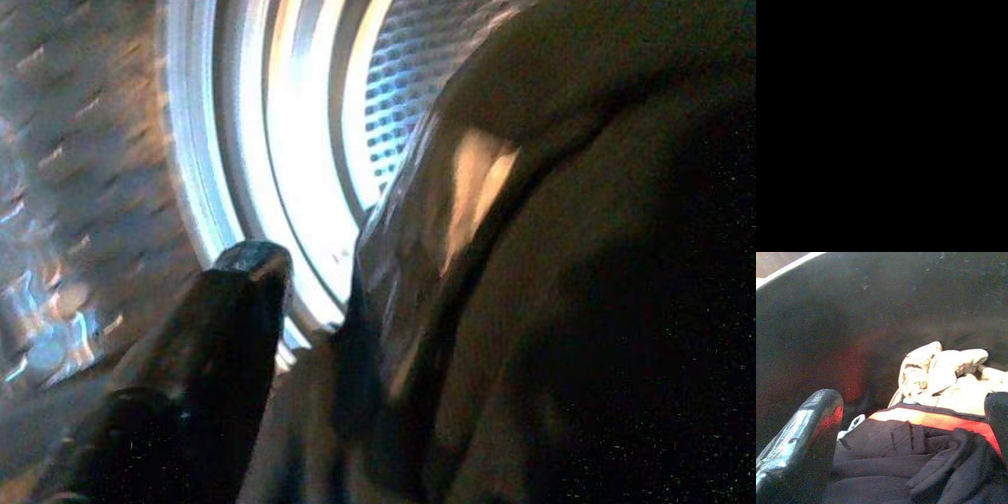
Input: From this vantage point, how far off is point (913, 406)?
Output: 23.4 centimetres
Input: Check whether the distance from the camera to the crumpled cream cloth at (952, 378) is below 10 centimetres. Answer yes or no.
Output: no
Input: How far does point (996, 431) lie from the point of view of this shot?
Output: 9.1 centimetres
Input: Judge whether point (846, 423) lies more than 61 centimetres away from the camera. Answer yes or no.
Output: no
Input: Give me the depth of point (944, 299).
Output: 21.8 centimetres
